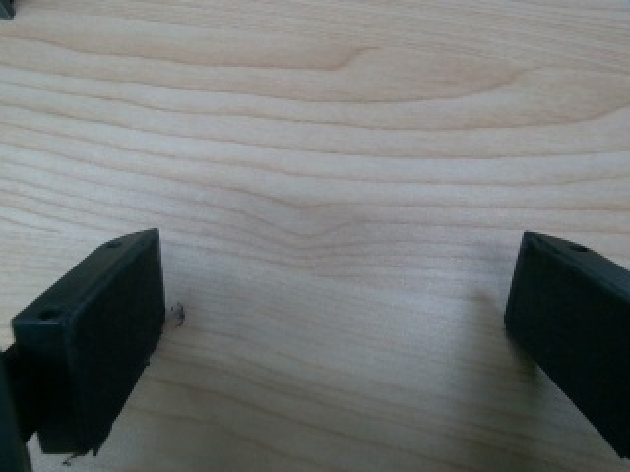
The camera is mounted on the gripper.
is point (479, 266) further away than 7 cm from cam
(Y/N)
Y

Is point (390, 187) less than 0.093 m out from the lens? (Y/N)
N

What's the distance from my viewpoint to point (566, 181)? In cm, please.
12.6 cm

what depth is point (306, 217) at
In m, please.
0.116 m

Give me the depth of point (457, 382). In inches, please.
3.9 in

